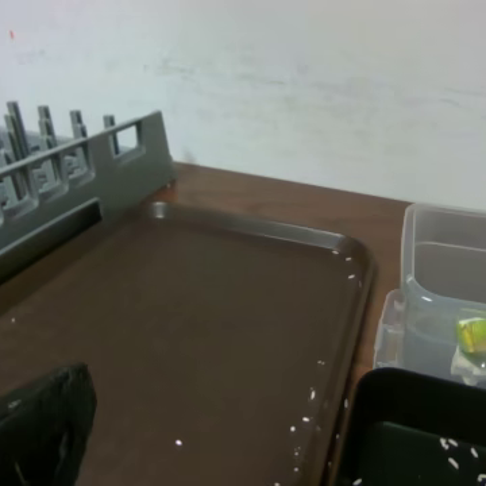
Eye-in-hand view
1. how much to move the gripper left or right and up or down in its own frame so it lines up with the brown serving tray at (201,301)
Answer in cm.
Left 9 centimetres; down 14 centimetres
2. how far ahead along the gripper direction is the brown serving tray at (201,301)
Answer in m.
0.26 metres
